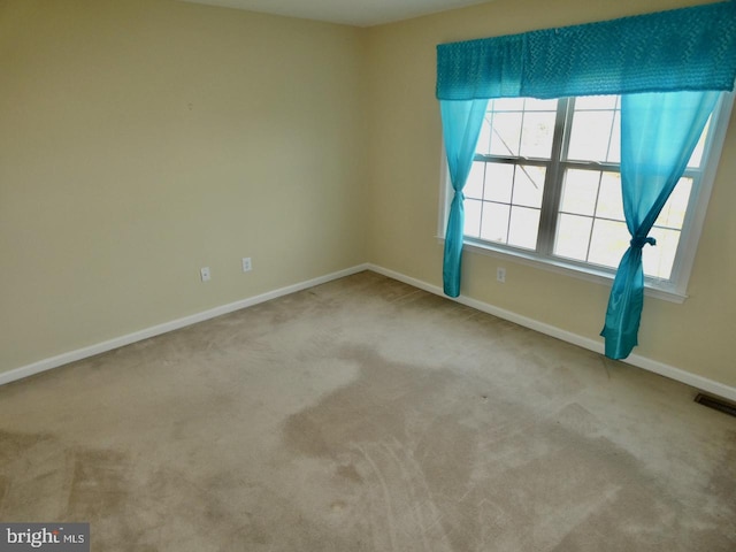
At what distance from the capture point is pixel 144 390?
2.55 metres

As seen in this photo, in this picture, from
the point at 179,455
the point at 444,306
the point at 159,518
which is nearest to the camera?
the point at 159,518

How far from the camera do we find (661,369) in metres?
2.65

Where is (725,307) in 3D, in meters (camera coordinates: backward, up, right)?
(-2.35, -0.18, 2.00)

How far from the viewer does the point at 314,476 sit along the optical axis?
1925 mm

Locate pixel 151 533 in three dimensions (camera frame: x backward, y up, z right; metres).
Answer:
(-1.66, -1.02, -0.86)

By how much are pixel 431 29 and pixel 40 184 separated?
2.91 metres

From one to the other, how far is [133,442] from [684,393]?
3082 millimetres

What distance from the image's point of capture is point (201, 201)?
10.5 feet

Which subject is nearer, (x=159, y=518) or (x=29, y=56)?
(x=159, y=518)

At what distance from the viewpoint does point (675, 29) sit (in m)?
2.12

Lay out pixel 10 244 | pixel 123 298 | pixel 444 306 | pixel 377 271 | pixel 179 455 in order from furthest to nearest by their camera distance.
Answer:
pixel 377 271 → pixel 444 306 → pixel 123 298 → pixel 10 244 → pixel 179 455

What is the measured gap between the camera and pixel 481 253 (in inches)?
136

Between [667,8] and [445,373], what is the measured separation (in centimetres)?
234

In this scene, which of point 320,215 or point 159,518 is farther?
point 320,215

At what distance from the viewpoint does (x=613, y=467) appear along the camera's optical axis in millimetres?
1969

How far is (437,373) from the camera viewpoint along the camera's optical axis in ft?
8.92

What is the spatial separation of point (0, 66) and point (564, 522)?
11.6 feet

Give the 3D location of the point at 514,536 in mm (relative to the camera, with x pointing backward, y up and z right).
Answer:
(-1642, -1019, 573)

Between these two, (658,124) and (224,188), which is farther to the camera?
(224,188)

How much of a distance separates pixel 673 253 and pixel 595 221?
49 centimetres

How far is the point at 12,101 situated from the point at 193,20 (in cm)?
122

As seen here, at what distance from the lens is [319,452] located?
6.79ft
